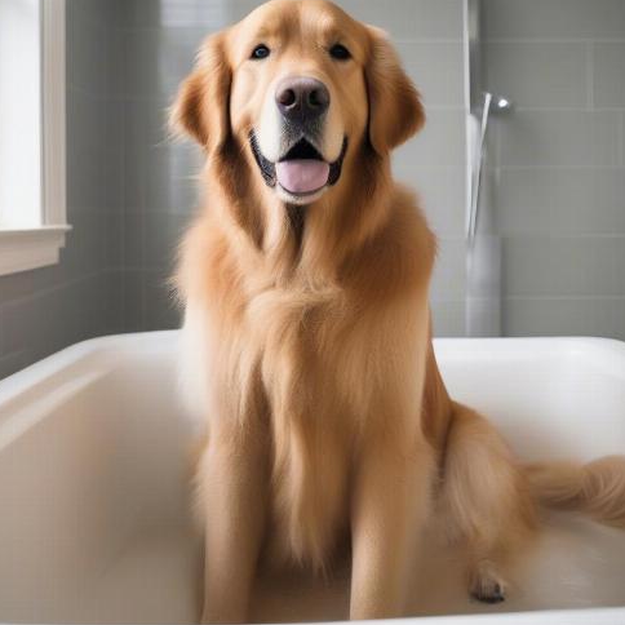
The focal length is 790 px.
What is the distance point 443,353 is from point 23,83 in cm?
120

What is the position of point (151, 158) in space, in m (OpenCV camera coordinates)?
(-0.53, -0.51, 2.57)

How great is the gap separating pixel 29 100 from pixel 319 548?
52.4 inches

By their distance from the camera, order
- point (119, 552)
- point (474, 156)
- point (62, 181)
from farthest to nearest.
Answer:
point (474, 156)
point (62, 181)
point (119, 552)

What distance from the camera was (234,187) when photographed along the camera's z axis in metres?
1.15

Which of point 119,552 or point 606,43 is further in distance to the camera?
point 606,43

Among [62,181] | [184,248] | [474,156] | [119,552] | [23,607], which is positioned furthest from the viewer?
[474,156]

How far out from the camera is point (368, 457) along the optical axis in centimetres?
107

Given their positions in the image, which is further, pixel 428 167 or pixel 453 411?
pixel 428 167

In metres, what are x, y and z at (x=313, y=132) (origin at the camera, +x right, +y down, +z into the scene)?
(0.00, -0.23, 1.00)

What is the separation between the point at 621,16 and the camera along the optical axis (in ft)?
8.47

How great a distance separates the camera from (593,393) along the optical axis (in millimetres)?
1701

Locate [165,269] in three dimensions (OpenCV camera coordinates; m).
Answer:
(-0.49, -0.14, 2.59)

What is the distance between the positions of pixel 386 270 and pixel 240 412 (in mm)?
283

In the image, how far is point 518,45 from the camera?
258 cm

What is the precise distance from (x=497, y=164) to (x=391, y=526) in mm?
1786

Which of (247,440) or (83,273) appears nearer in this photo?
(247,440)

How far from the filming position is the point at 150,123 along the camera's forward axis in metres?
2.55

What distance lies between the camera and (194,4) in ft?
8.23

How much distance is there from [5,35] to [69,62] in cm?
25

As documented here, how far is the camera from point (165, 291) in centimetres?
260

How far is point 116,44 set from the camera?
2513 millimetres

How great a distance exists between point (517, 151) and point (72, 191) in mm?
1419
